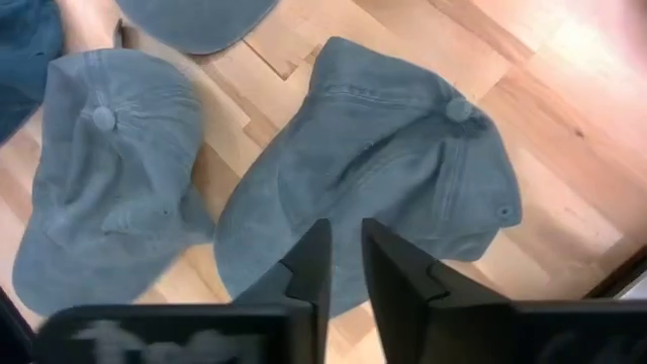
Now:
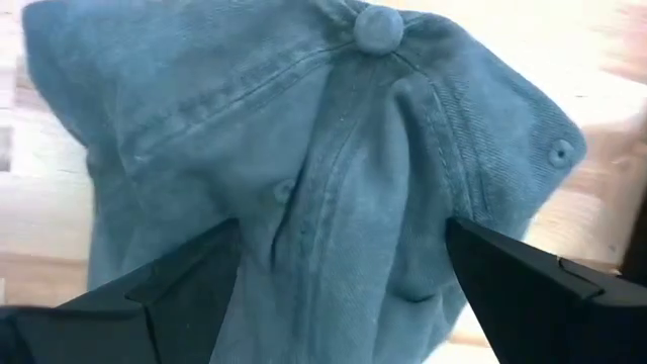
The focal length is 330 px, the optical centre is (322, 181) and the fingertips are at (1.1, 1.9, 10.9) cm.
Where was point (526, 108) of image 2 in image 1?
[500, 179]
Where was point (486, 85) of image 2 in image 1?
[484, 157]
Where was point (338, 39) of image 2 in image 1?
[439, 104]
